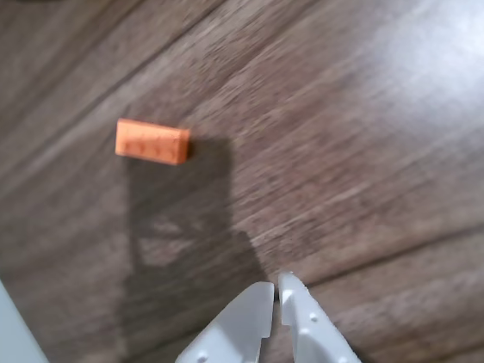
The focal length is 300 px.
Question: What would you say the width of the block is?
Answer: 18 mm

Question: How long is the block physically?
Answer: 38 mm

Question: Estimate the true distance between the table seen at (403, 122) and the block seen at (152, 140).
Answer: 116 mm

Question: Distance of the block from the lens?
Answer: 149 mm

